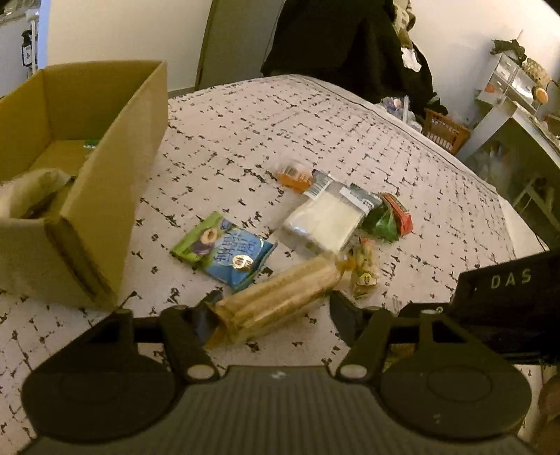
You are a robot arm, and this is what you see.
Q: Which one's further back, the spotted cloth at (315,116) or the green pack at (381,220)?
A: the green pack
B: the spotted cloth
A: B
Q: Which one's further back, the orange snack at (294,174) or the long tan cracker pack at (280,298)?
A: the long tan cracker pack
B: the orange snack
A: B
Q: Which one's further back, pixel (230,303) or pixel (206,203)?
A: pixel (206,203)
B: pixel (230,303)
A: A
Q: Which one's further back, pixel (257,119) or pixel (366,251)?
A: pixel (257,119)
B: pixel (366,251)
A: A
